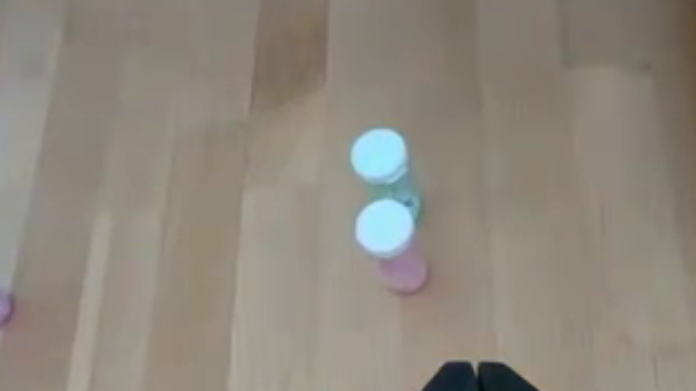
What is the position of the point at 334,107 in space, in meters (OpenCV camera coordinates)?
(-0.007, -0.051, 0.438)

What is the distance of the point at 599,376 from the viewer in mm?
327

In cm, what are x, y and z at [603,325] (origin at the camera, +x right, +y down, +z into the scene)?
(12.5, 6.3, 33.8)

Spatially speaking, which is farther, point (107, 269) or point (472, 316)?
point (107, 269)

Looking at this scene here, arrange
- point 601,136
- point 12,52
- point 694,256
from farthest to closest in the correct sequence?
point 12,52, point 601,136, point 694,256

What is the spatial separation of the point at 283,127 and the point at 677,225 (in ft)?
0.751

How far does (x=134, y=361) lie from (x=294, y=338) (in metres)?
0.091

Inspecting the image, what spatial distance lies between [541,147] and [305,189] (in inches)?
5.27

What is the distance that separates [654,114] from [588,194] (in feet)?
0.197

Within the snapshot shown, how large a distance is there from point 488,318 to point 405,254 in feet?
0.202

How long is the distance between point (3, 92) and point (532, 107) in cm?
35.2

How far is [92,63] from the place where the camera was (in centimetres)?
50.5

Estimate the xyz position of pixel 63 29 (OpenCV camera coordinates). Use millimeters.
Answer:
(-194, -112, 526)

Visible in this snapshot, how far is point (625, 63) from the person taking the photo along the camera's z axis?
402 millimetres

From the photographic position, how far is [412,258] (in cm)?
34.2

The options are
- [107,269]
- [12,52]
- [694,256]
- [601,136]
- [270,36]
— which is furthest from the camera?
[12,52]

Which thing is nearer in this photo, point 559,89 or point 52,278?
point 559,89

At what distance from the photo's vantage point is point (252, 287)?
0.397 metres

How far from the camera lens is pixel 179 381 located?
382mm

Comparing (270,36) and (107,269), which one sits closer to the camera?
(107,269)

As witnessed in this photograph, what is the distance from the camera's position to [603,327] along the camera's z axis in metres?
0.337

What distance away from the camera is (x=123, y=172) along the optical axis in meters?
0.456

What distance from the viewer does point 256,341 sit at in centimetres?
38.2
